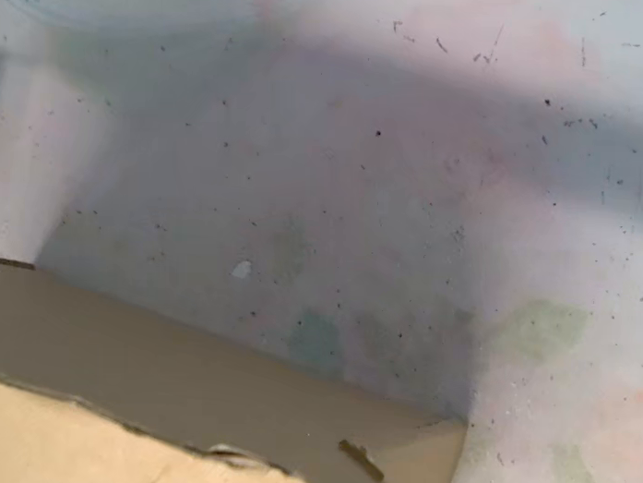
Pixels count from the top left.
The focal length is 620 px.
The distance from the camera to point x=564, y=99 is 32.2 centimetres.
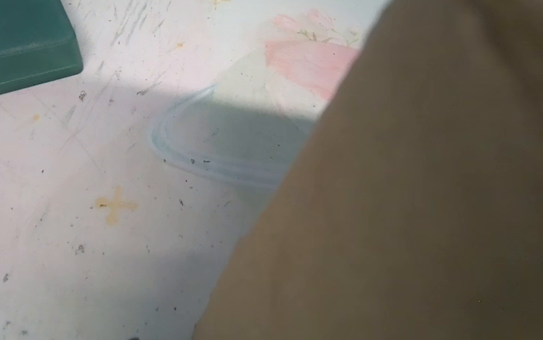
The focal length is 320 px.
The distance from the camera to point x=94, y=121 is 19.6 centimetres.
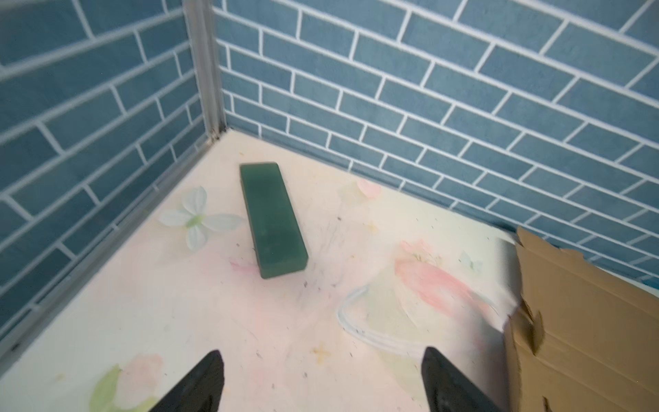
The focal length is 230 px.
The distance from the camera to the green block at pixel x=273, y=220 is 35.1 centimetres.
